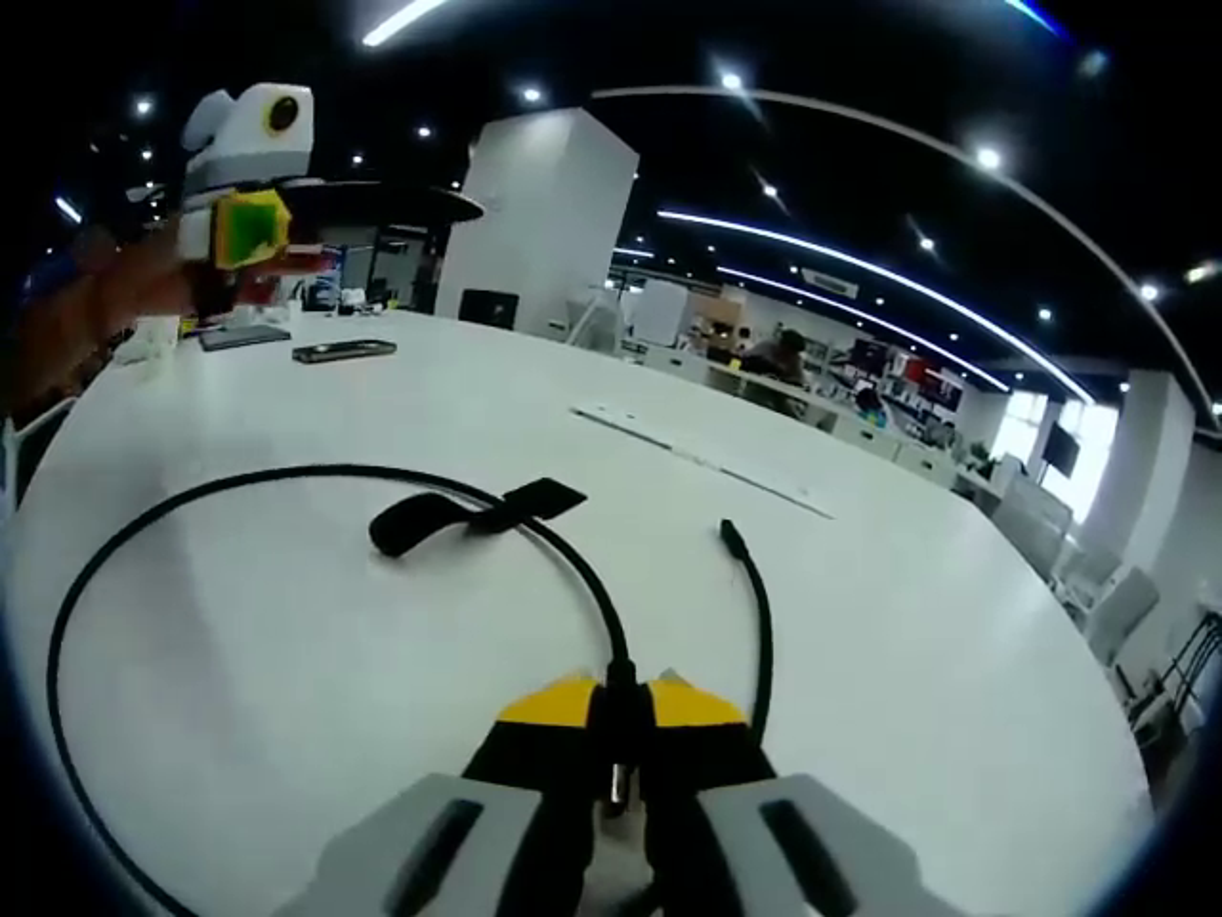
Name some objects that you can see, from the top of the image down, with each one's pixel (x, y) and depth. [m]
- black computer monitor: [493, 308]; 2.534 m
- gray office chair: [594, 318]; 2.447 m
- black smartphone: [356, 348]; 0.478 m
- black computer monitor: [867, 356]; 3.914 m
- white cabinet: [688, 365]; 2.271 m
- black computer monitor: [938, 390]; 3.569 m
- white cabinet: [854, 430]; 1.881 m
- white cabinet: [936, 467]; 1.694 m
- black velcro strap: [409, 522]; 0.152 m

